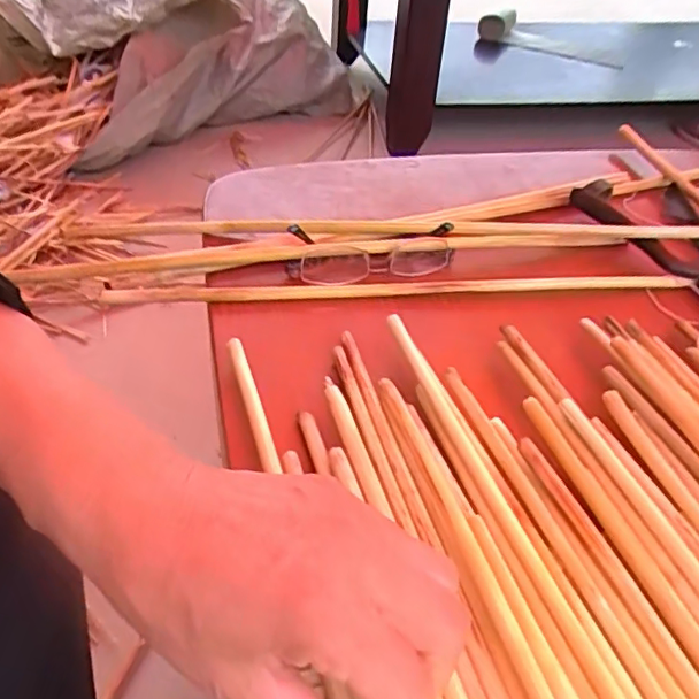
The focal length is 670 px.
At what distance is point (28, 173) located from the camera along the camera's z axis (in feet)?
3.81

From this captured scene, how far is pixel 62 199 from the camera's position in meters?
1.19

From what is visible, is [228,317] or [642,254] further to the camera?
[642,254]

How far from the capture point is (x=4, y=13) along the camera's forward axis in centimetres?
132.2

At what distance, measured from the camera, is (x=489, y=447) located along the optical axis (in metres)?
0.36

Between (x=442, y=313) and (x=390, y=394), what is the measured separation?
0.15m

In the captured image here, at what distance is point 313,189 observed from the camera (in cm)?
58.3

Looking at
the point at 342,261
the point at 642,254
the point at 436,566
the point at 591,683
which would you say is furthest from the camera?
the point at 642,254

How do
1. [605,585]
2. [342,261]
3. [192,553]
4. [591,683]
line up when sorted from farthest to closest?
[342,261], [605,585], [591,683], [192,553]

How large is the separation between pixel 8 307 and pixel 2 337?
1.7cm

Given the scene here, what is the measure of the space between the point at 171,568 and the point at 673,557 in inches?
9.41

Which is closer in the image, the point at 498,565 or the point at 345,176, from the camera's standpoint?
the point at 498,565

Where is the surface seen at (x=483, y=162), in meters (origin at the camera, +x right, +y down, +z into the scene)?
(0.135, -0.188, 0.673)

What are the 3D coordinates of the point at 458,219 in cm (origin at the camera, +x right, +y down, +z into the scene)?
(8.6, -10.3, 52.8)

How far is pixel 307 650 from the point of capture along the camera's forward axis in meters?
0.20

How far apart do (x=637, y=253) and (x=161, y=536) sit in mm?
476

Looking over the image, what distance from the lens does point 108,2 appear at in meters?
1.37

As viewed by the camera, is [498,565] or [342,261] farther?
[342,261]

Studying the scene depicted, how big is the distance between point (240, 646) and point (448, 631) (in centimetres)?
7.6

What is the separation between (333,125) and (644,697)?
1541 mm

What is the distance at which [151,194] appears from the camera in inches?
50.81

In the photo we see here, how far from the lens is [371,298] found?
0.47 metres

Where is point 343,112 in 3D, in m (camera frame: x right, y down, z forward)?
(-0.015, -0.570, 1.604)
